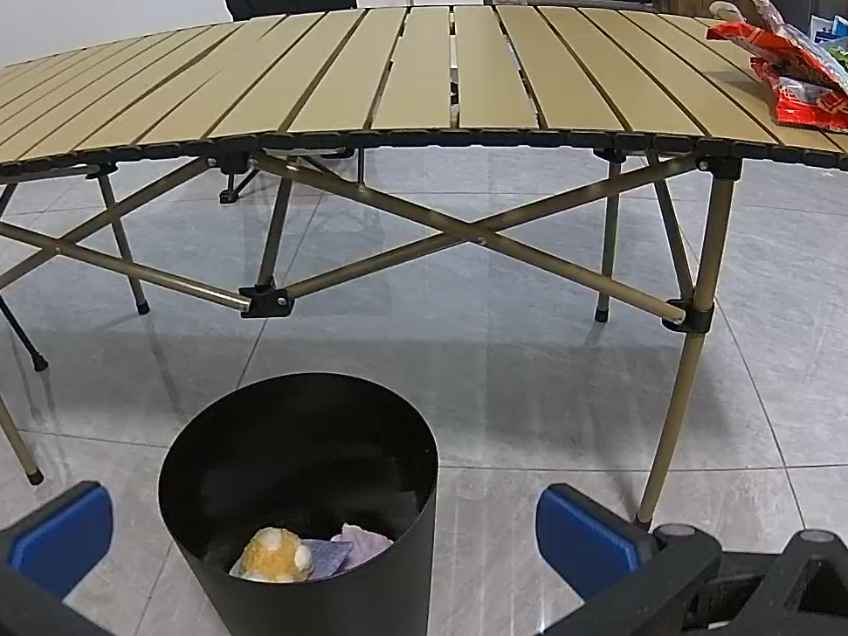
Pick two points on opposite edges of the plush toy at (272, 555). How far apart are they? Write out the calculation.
Physical size: about 6.1 cm
Endpoints: (243, 552), (312, 559)
Apparent size = sqrt((312 - 243)^2 + (559 - 552)^2) = 69 px
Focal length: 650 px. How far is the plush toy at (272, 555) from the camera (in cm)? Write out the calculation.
Distance = focal length * physical size / apparent size = 650 * 6.1 / 69 = 57.5 cm
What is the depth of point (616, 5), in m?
3.457
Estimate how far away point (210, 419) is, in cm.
54.7
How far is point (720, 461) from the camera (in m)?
0.737
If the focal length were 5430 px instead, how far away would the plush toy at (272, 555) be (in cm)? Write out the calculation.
Distance = focal length * physical size / apparent size = 5430 * 6.1 / 69 = 480.0 cm
